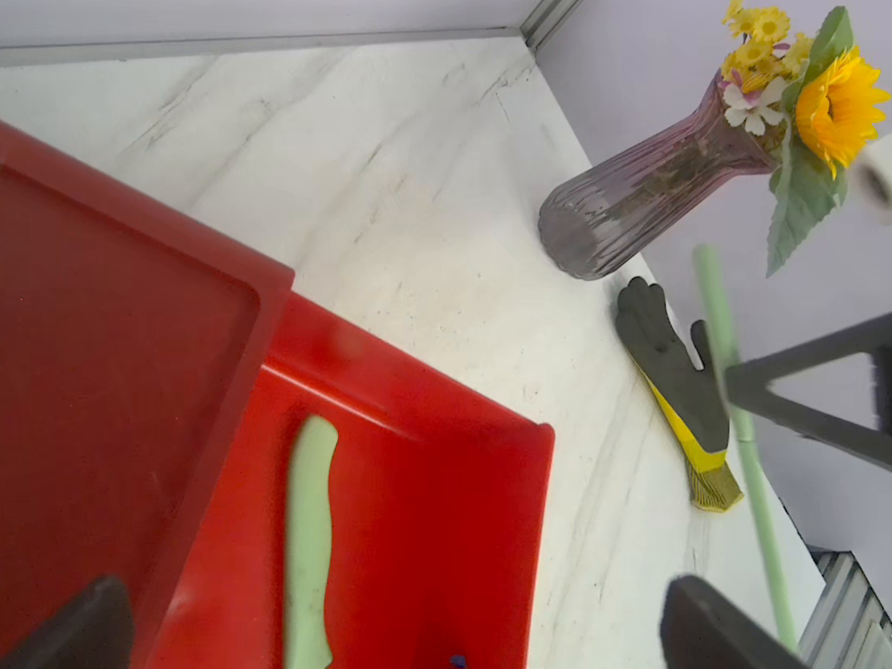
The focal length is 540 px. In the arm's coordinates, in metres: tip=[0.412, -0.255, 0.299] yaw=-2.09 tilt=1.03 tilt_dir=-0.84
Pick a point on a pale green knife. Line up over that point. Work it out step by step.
Pale green knife: pixel (306, 643)
Going straight down, the gripper lands at: (237, 607)
Error right in the image: about 0.026 m
Error up in the image: about -0.011 m
Image right, in the arm's axes = (cos(yaw), sin(yaw)) = (cos(-2.09), sin(-2.09)) = (-0.496, -0.868)
Image up, in the arm's axes = (-sin(yaw), cos(yaw)) = (0.868, -0.496)
Move = error right * image right + error up * image up = 0.026 * (-0.496, -0.868) + (-0.011) * (0.868, -0.496) = (-0.022, -0.017) m
New position = tip + move = (0.412, -0.255) + (-0.022, -0.017) = (0.390, -0.272) m
Length of the move = sqrt((-0.022)^2 + (-0.017)^2) = 0.028 m
Lined up already (within 0.02 m)? 0.028 >= 0.02, so no
